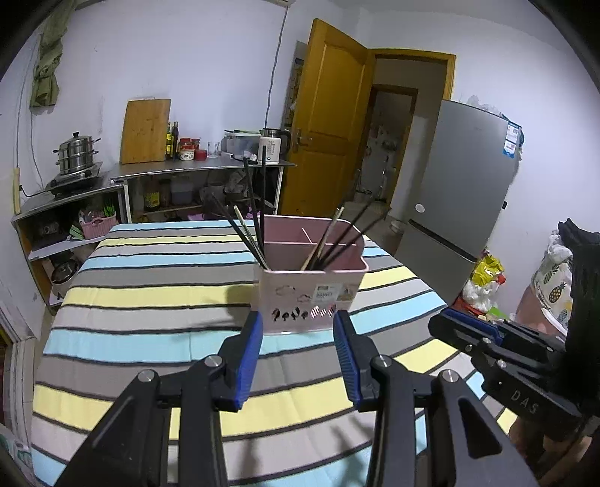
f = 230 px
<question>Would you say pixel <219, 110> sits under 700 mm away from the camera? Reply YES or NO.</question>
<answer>NO</answer>
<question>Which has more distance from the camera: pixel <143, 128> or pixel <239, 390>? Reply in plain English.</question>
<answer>Pixel <143, 128> is the farther one.</answer>
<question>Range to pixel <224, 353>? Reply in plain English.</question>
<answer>Pixel <224, 353> sits about 89 mm away.</answer>
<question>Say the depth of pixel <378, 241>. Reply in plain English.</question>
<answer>It's 2435 mm away.</answer>
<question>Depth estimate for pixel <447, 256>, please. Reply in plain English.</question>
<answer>I'd estimate 1066 mm.</answer>
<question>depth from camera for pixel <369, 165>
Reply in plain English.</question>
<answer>The camera is 3616 mm from pixel <369, 165>.</answer>
